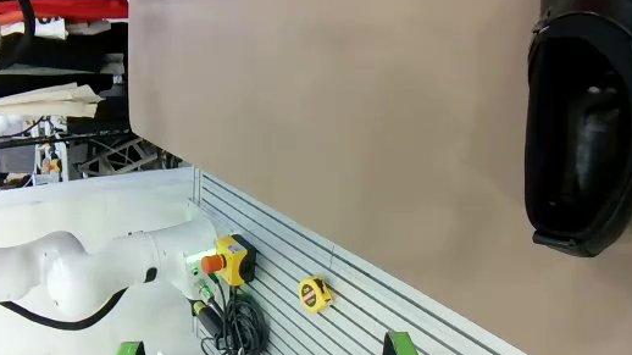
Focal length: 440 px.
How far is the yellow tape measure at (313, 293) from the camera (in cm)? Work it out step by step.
Real span ≈ 6.0 cm
Edges: (305, 278), (322, 309)
Span in pixels = √((322 - 305)² + (309 - 278)²) = 35 px
Depth = focal length × real span / span in pixels = 440 × 6.0 / 35 = 75.4 cm
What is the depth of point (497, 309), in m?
0.324
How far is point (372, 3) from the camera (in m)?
0.377
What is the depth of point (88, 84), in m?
1.778
